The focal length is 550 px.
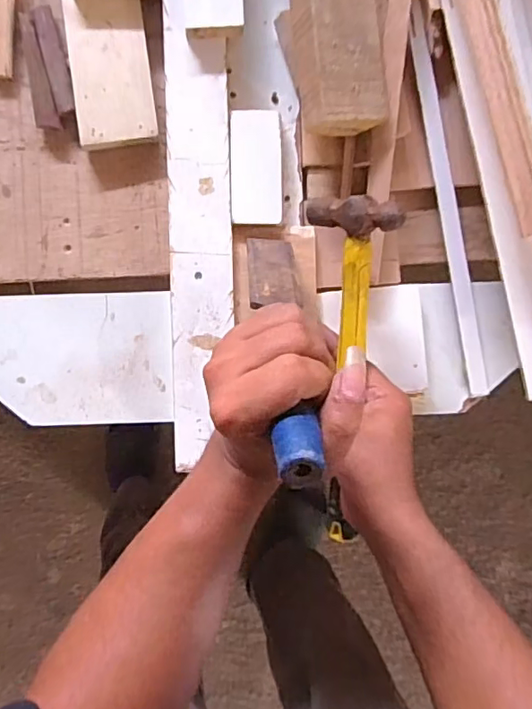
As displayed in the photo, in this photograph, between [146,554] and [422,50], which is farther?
[422,50]

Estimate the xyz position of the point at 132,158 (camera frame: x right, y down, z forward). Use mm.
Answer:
(-124, -181, 479)

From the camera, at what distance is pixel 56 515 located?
121.9 cm

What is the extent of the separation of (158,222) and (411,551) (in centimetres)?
33.1

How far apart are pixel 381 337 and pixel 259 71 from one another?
262 millimetres

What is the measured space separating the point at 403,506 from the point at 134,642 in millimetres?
198

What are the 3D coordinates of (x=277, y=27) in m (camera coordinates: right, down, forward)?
(0.009, -0.286, 0.449)

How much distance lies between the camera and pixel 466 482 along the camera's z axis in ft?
4.339

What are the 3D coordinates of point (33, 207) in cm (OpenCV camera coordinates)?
(-21.5, -13.7, 47.6)

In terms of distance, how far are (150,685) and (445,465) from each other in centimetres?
107.0

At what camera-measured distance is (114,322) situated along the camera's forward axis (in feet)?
1.622

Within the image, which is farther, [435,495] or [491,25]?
[435,495]

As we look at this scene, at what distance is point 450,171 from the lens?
0.489 metres

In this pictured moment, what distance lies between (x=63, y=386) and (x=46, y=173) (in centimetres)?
19.7

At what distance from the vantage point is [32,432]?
1.190m

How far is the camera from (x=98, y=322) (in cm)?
49.2

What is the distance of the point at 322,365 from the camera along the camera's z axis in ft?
0.984

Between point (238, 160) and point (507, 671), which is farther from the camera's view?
point (238, 160)

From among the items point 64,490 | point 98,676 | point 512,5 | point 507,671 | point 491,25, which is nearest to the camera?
point 98,676

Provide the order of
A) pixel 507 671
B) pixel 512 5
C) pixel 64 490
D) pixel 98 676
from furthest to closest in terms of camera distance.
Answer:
pixel 64 490 > pixel 512 5 > pixel 507 671 > pixel 98 676

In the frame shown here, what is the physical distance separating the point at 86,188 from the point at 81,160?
0.085ft

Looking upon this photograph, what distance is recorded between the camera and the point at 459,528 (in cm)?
133.3

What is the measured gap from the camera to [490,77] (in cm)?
42.3
